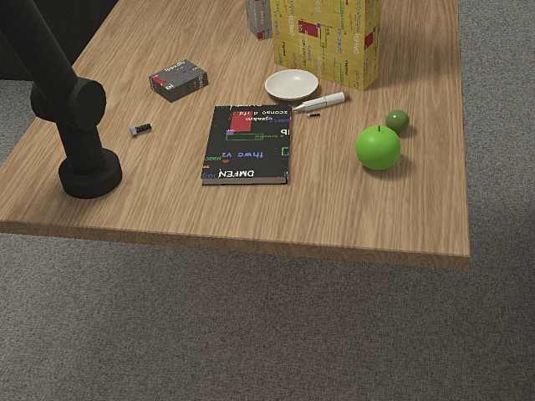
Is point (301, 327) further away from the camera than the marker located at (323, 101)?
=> Yep
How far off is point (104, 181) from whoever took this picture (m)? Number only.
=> 1.11
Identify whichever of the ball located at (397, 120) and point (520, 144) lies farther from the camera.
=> point (520, 144)
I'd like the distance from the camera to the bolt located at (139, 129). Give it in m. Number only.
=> 1.23
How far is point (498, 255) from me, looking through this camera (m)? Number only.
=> 1.93
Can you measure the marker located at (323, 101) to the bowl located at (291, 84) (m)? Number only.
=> 0.09
